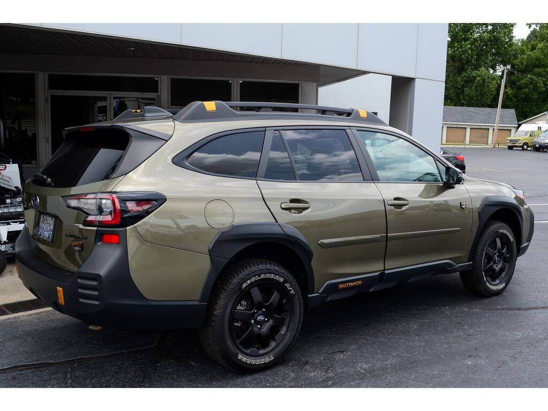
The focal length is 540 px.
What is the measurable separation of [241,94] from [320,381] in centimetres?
1121

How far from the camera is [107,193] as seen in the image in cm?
311

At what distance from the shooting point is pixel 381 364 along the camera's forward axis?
3.76 metres

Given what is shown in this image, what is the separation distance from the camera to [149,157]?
3307mm

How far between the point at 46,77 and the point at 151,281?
36.6 ft

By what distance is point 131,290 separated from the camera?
3109 mm

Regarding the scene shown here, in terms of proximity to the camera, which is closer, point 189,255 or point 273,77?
point 189,255

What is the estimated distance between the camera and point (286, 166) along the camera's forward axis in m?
3.86

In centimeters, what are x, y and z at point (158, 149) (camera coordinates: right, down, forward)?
(-72, -35, 336)

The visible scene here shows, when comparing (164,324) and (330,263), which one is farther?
(330,263)

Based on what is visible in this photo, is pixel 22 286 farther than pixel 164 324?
Yes

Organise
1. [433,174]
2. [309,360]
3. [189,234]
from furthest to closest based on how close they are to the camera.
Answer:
1. [433,174]
2. [309,360]
3. [189,234]

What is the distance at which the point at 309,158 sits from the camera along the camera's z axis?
158 inches

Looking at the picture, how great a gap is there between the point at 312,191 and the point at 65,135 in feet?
6.22

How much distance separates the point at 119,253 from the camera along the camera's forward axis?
307 cm

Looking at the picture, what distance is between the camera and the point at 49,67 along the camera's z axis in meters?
12.5

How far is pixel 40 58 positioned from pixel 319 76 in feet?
22.1

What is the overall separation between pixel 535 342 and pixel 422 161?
1.72 meters

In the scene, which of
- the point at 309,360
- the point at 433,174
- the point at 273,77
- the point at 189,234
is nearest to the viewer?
the point at 189,234

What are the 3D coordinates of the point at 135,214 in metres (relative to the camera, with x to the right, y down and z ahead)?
(-0.81, 0.05, 3.10)

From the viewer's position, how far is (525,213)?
18.1 feet

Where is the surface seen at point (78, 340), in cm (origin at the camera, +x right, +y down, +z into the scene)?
(-152, 106, 418)

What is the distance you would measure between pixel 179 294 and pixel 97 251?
546 mm
